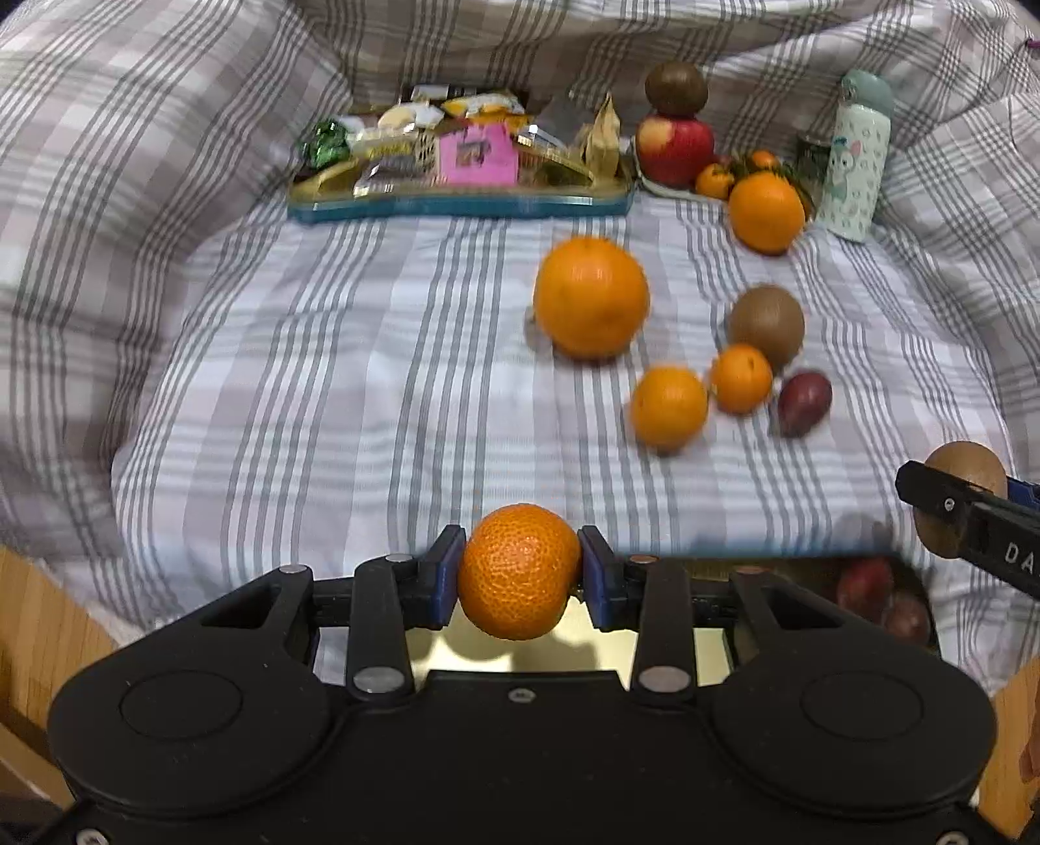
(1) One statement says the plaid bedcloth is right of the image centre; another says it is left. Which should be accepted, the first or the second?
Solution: the second
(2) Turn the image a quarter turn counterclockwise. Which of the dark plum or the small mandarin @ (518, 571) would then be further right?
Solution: the small mandarin
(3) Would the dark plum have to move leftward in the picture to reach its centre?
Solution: yes
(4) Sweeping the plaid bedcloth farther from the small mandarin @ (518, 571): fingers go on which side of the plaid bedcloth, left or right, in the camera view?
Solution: right
